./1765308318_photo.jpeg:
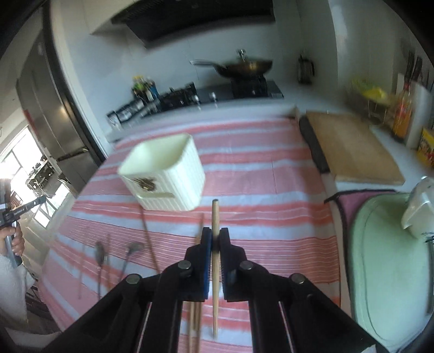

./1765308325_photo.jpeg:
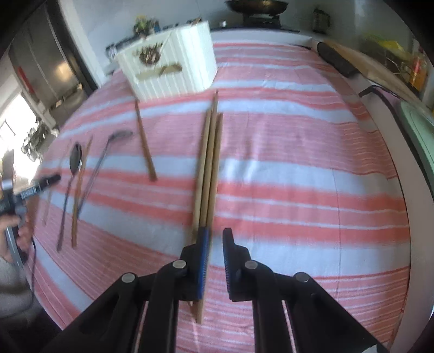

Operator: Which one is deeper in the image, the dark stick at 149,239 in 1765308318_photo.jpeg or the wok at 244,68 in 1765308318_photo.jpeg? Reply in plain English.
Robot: I'd go with the wok.
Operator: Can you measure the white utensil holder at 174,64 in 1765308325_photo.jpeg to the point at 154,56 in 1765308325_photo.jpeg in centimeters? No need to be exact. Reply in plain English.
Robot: 4 cm
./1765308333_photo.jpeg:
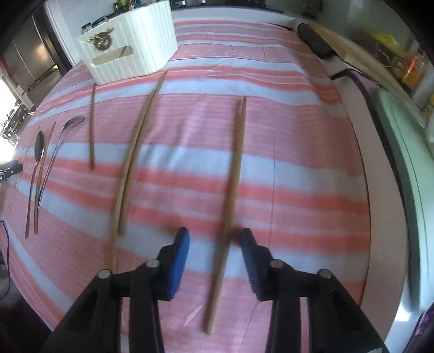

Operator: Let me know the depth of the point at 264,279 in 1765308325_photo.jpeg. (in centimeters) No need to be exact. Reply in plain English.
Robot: Somewhere near 6 cm.
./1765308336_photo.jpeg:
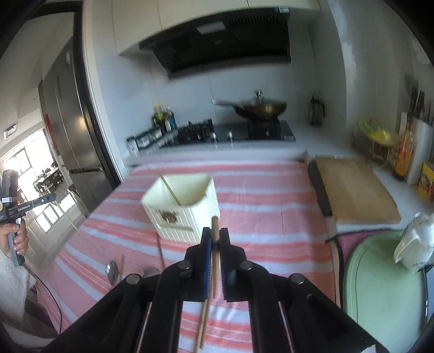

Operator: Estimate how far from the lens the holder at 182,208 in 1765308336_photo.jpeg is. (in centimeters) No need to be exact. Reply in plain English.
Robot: It's about 33 cm away.
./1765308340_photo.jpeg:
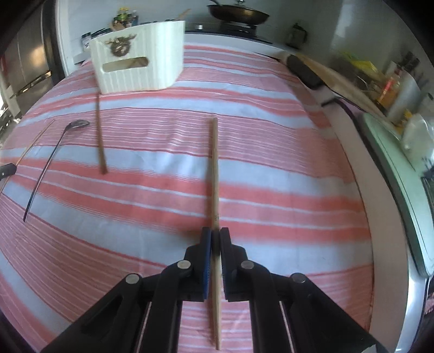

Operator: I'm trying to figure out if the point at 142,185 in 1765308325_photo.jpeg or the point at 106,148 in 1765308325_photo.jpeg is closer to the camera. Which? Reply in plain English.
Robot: The point at 142,185 in 1765308325_photo.jpeg, by the look of it.
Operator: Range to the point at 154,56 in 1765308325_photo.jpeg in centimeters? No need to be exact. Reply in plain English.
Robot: Depth: 19 cm.
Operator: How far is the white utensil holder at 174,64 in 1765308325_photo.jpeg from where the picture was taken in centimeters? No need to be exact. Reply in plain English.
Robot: 21 cm.
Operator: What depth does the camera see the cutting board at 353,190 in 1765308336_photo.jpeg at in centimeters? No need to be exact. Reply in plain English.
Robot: 33 cm from the camera.
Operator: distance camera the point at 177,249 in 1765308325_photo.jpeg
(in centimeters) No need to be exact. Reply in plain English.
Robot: About 14 cm.
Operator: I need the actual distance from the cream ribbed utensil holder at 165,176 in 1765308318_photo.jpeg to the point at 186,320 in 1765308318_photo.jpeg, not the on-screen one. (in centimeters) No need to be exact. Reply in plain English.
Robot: Approximately 26 cm.
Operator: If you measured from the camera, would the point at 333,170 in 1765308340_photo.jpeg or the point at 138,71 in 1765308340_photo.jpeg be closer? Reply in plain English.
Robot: The point at 333,170 in 1765308340_photo.jpeg, by the look of it.
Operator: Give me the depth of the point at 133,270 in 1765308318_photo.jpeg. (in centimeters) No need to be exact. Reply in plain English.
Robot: Approximately 29 cm.
